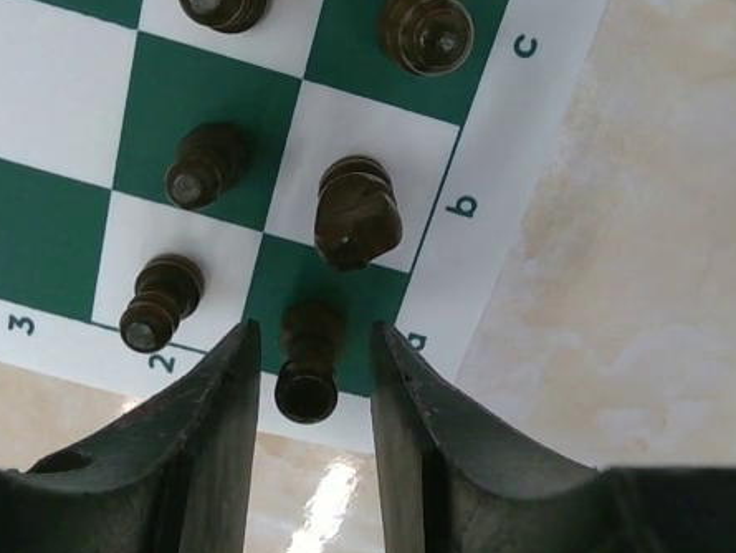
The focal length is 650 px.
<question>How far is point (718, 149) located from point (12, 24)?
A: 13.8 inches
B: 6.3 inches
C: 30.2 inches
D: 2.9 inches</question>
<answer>B</answer>
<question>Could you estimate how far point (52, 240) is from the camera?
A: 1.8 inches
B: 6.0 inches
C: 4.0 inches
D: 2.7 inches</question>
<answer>B</answer>
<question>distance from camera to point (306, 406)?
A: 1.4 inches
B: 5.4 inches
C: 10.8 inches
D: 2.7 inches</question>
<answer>B</answer>
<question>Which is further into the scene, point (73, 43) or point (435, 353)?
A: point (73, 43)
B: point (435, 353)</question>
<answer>B</answer>
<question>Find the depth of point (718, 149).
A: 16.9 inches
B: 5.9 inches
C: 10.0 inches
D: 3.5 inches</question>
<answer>B</answer>
